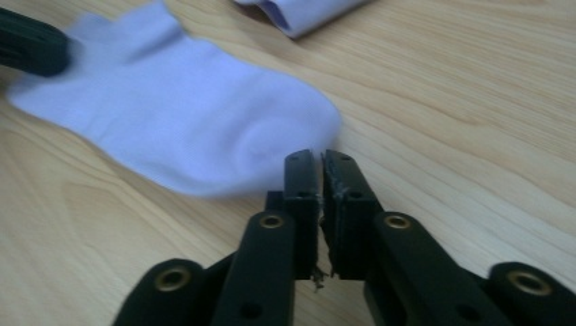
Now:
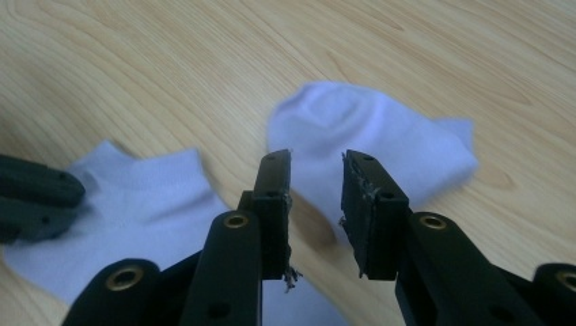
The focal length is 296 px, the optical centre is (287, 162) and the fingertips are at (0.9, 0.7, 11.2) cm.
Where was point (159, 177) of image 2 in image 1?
[134, 25]
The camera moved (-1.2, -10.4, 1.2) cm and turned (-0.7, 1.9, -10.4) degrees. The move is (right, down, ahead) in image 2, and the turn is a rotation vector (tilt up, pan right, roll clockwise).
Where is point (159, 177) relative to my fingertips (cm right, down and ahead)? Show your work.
In image 1: (134, 25)
Lens distortion: small
With the camera's turn undone = (134, 25) rotated by (0.7, -1.9, 10.4) degrees = (149, -9)
Shift in y = -9 - 177 = -186 px
Pixels from centre = -9 - 162 = -171 px
Depth = (focal length * move down - pixels from centre * move ahead) / shift = (296 * (-10.4) - (-171) * 1.2) / (-186) = (-3078.4 - (-205.2)) / (-186) = -2873.2 / (-186) = 15.4 cm
Right of the camera = (x - centre x) * depth / focal length = (159 - 287) * 15.4 / 296 = -6.7 cm
Down from the camera = (y - centre y) * depth / focal length = (177 - 162) * 15.4 / 296 = 0.8 cm
Offset = (right, down, depth) - fingertips = (-6.7, 0.8, 15.4) - (0.9, 0.7, 11.2) = (-7.6, 0.1, 4.2) cm
Between the fingers? no
